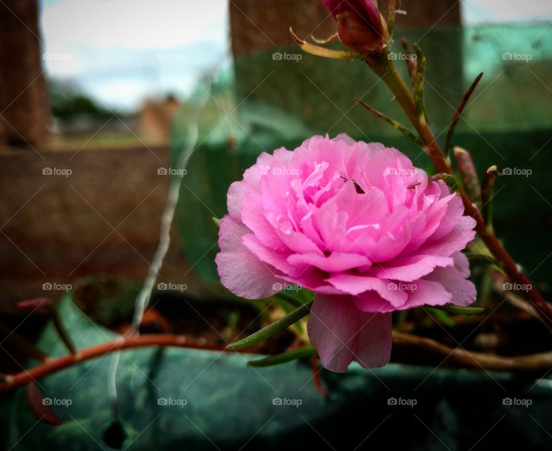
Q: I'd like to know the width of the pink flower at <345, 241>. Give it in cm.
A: About 4.4 centimeters.
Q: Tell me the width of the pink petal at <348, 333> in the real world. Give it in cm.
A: About 1.5 centimeters.
